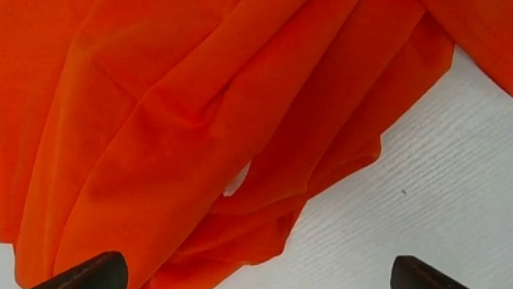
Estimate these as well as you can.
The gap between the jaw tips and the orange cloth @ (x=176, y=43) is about 10.8 cm.
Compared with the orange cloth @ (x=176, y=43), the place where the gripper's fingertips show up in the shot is lower.
